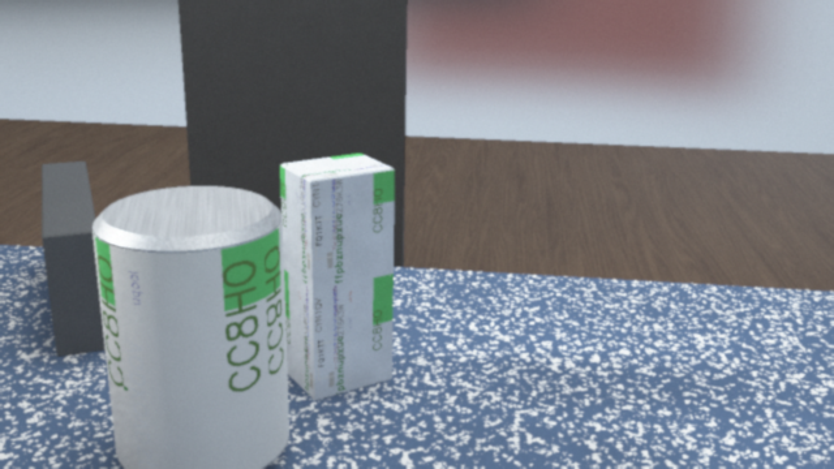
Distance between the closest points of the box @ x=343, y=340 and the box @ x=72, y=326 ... 10.1 cm
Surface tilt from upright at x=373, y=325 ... 0 deg
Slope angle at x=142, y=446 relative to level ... 90 deg
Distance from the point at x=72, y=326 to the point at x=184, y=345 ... 16.0 cm
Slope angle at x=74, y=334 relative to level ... 90 deg
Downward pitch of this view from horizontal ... 19 deg
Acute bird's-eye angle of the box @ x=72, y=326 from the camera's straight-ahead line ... 22 deg
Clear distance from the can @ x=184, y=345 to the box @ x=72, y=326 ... 7.9 cm
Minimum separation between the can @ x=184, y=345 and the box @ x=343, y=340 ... 2.3 cm
